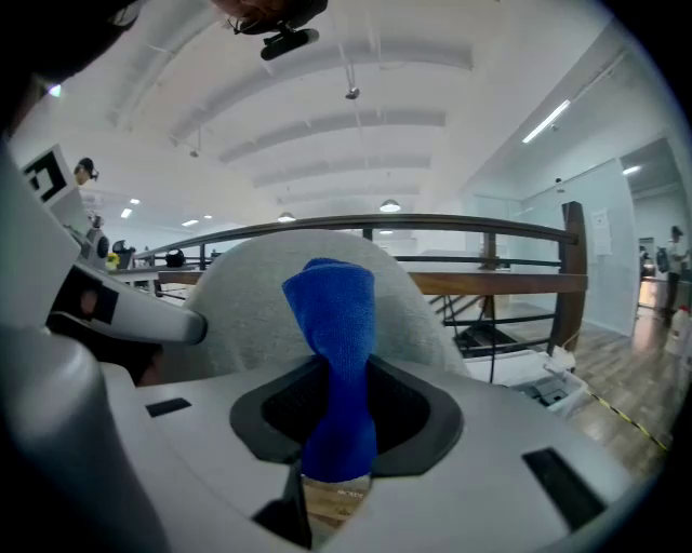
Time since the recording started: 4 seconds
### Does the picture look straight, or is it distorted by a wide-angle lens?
It is clearly distorted by a wide-angle, fisheye-like lens, with dark corners.

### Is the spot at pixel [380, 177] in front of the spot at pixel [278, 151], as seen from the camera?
no

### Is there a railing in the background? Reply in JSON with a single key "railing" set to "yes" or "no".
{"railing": "yes"}

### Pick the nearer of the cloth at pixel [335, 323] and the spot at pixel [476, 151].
the cloth at pixel [335, 323]

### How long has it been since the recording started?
4 seconds

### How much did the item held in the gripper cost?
The photo can't show what it cost.

